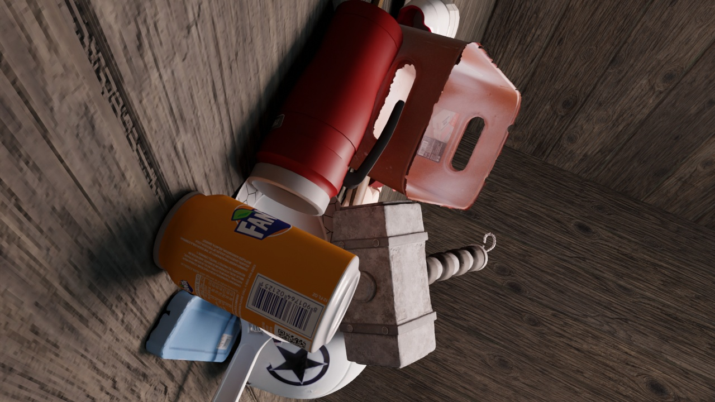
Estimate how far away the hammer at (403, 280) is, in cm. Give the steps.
Edge pixels: (406, 200), (406, 366)
True span across the view ~ 21.5 cm
Span in pixels = 366 - 200 = 166 px
Focal length ~ 510 px
Distance from the camera = focal length * true span / span in pixels = 510 * 21.5 / 166 = 66.1 cm
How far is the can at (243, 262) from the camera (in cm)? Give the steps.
Edge pixels: (162, 224), (346, 310)
True span across the view ~ 15.5 cm
Span in pixels = sqrt((346 - 162)**2 + (310 - 224)**2) = 203 px
Distance from the camera = focal length * true span / span in pixels = 510 * 15.5 / 203 = 38.9 cm
